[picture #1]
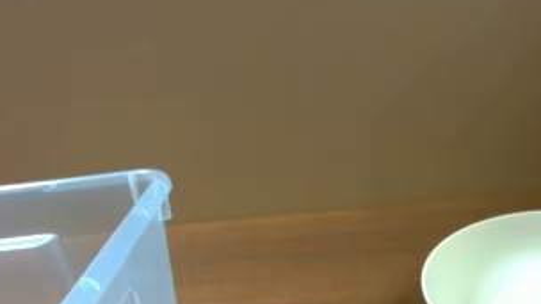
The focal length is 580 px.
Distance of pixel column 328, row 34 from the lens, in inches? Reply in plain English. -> Around 22.6 inches.
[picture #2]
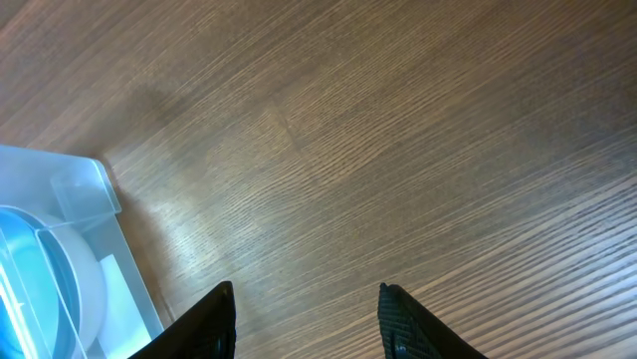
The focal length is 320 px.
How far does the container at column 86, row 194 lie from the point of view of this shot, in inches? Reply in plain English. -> About 13.7 inches from the camera.
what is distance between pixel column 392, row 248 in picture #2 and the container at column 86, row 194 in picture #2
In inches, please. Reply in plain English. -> Close to 12.9 inches.
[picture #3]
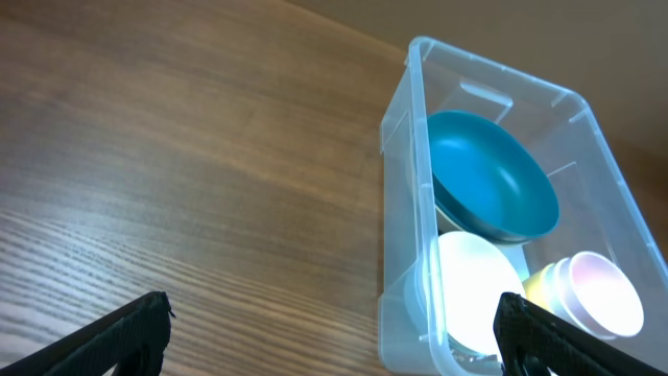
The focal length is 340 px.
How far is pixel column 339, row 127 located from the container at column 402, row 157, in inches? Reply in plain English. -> About 5.0 inches.
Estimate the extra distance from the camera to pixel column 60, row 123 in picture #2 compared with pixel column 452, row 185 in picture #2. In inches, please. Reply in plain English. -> 3.9 inches more distance.
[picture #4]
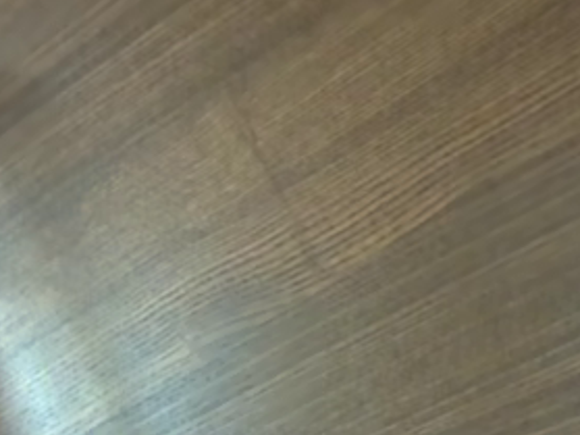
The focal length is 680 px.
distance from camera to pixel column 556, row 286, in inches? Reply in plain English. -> About 10.9 inches.
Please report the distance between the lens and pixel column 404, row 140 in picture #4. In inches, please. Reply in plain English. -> Roughly 11.7 inches.
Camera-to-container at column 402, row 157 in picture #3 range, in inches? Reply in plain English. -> It's 15.6 inches away.
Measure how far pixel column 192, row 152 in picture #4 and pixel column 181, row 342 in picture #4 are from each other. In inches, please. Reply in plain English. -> The distance is about 3.5 inches.
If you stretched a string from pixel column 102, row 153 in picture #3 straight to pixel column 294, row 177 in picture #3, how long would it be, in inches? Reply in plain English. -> Somewhere around 8.2 inches.
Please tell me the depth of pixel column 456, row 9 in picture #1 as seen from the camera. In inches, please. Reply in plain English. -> About 21.7 inches from the camera.
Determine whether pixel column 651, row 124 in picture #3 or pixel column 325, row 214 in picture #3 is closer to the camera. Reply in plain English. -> Pixel column 325, row 214 in picture #3 sits closer.
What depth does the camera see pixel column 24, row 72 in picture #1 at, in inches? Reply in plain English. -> 24.6 inches, roughly.
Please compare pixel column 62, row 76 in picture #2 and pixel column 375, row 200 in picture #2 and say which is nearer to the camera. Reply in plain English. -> Closer: pixel column 375, row 200 in picture #2
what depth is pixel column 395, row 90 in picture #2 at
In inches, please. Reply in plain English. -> I'd estimate 11.4 inches.
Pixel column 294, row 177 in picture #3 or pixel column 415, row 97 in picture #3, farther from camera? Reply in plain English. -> I think pixel column 294, row 177 in picture #3.
